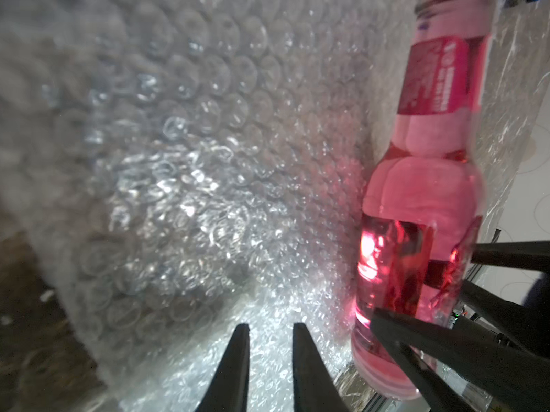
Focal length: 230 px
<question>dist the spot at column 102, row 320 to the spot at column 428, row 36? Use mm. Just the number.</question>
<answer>159</answer>
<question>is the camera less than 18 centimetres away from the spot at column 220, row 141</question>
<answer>yes</answer>
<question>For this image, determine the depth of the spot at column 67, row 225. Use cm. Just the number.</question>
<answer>5.9</answer>
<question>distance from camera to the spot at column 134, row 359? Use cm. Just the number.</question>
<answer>8.1</answer>
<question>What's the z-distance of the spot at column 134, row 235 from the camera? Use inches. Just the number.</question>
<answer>2.7</answer>
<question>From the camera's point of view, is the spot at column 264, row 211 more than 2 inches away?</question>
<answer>yes</answer>
